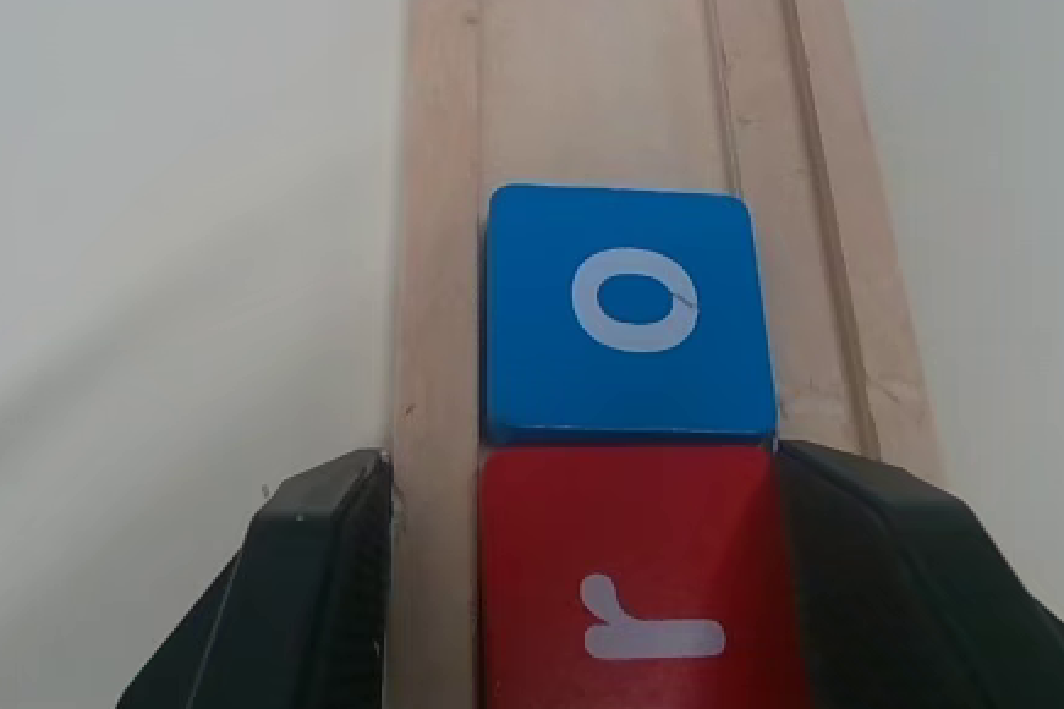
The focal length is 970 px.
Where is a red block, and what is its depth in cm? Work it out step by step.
Location: (639, 641)
Opposite edges: (483, 611), (791, 603)
Apparent span = √((791 - 483)² + (611 - 603)²) = 308 px
True span ≈ 3.1 cm
Depth = focal length × true span / apparent span = 970 × 3.1 / 308 = 9.8 cm
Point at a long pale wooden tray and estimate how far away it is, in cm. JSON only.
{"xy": [629, 6], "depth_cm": 13.7}
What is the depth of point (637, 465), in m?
0.099
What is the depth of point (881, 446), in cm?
10.6
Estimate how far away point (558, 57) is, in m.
0.132
